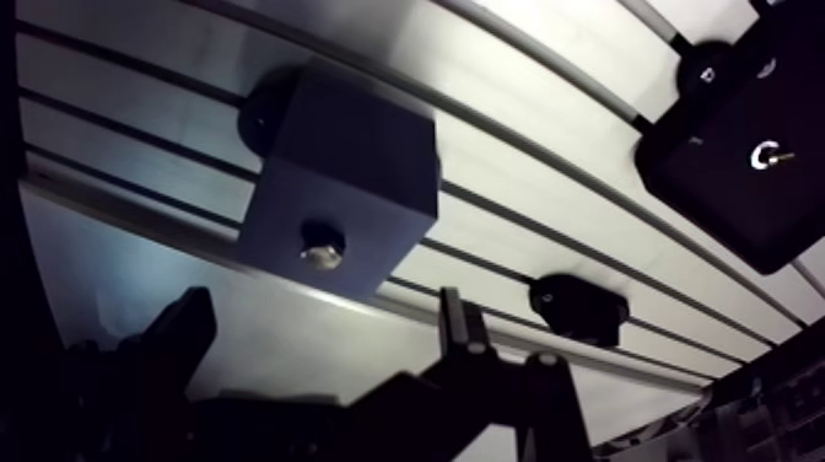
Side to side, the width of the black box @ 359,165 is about 7 cm.
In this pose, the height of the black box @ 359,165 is 7 cm.
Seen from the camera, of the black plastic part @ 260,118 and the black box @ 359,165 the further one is the black plastic part.
